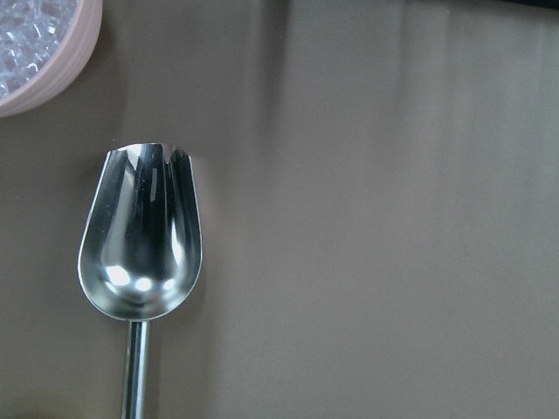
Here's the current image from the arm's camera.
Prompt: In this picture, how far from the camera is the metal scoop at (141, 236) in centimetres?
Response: 33.3 cm

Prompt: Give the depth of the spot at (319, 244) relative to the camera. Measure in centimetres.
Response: 36.4 cm

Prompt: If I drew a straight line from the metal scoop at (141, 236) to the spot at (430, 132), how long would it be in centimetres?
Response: 26.7 cm

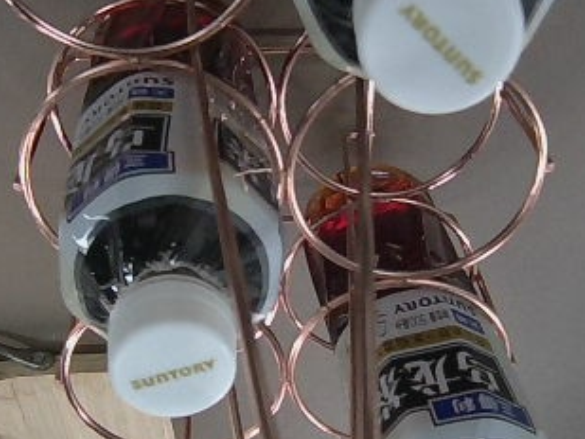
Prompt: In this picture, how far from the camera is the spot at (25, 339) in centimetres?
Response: 49.9 cm

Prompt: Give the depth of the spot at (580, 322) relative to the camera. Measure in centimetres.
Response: 50.6 cm

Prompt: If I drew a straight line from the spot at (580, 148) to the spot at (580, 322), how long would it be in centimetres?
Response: 12.2 cm

